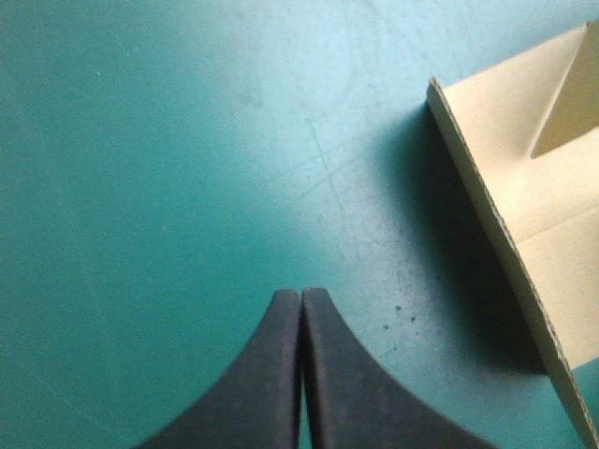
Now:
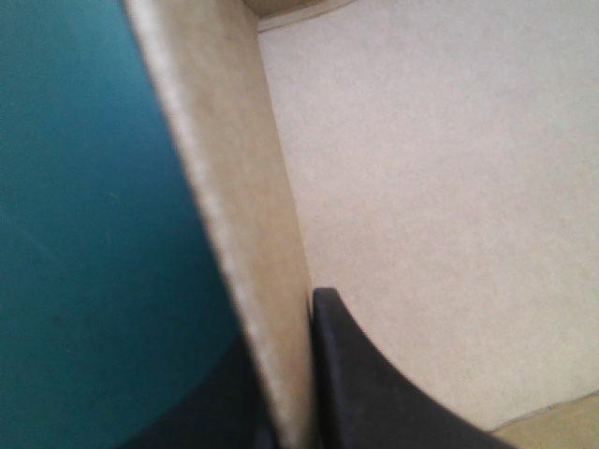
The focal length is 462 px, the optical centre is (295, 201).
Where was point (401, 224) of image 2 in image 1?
out of view
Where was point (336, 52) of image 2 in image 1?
out of view
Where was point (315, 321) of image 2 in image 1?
on the gripper
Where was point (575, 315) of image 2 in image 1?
out of view
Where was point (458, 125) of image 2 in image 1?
out of view
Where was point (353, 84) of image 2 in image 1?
out of view
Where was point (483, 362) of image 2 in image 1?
out of view
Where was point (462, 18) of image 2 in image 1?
out of view
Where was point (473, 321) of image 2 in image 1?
out of view
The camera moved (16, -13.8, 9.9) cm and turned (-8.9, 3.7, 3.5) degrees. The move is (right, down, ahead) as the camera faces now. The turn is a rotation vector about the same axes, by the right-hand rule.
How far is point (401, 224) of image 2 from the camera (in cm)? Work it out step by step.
Same point in image 1: out of view, so can't triangulate
Depth by eye ≈ 17.9 cm
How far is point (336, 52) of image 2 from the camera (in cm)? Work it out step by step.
Same point in image 1: out of view, so can't triangulate
Depth by eye ≈ 16.8 cm
